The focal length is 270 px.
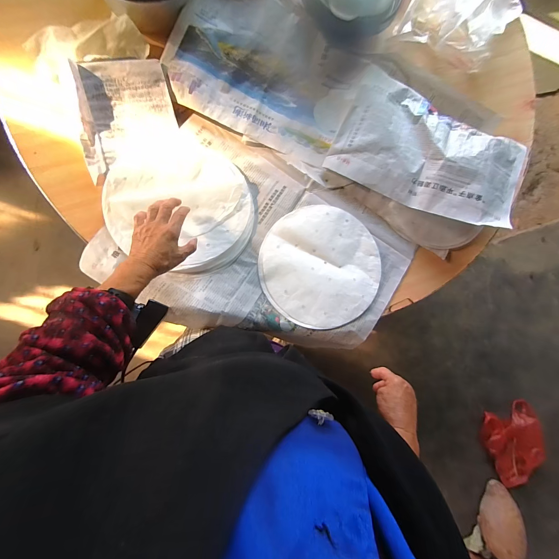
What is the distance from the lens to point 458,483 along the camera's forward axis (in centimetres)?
124.6

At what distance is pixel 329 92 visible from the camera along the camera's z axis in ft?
1.889

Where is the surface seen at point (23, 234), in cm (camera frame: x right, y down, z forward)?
(-102.0, -18.1, 107.9)

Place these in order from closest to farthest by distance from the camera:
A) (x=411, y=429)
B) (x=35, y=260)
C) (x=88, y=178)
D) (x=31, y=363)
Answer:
(x=31, y=363) → (x=411, y=429) → (x=88, y=178) → (x=35, y=260)

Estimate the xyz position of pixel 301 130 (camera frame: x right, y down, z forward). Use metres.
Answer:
(0.048, -0.321, 0.570)

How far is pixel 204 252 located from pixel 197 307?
10.2 centimetres

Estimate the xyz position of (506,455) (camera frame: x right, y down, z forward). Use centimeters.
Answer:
(110.2, 85.3, 128.8)

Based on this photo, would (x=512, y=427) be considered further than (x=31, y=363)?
Yes

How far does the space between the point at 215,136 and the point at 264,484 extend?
57.5cm

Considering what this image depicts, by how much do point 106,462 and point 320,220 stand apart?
498 millimetres

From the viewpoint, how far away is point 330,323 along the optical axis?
0.531 meters

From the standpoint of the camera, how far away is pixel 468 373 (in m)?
1.301

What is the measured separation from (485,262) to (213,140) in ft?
5.130

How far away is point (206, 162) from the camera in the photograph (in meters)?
0.528

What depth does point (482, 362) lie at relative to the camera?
1343 millimetres

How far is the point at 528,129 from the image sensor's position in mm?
676

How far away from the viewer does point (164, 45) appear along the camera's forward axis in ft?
1.718

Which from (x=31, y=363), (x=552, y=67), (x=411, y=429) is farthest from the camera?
(x=552, y=67)

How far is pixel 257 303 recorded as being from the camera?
1.689 feet

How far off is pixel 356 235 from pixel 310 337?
0.776 ft

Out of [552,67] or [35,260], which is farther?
[552,67]

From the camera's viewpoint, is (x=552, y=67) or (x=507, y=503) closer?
(x=507, y=503)

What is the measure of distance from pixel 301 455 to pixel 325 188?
52.6cm
